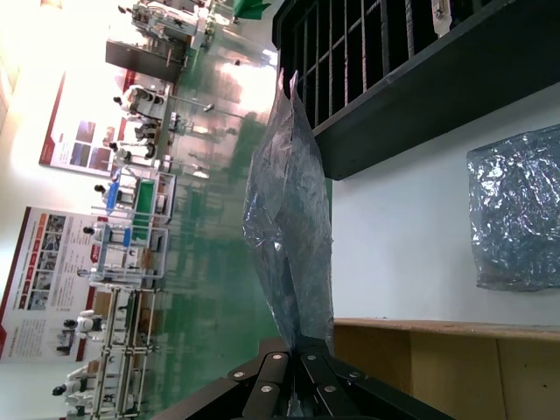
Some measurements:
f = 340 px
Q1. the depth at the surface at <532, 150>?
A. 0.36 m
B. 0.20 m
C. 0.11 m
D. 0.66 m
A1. A

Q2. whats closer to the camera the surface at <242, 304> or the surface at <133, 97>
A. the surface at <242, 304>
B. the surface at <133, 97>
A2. A

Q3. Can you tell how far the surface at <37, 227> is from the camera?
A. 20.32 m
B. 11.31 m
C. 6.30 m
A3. C

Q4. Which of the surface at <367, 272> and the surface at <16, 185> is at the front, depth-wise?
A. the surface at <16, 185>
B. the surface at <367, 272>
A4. B

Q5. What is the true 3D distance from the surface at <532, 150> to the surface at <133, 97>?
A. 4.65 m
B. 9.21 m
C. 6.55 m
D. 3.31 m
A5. A

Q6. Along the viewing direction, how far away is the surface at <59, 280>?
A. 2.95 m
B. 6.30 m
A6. B

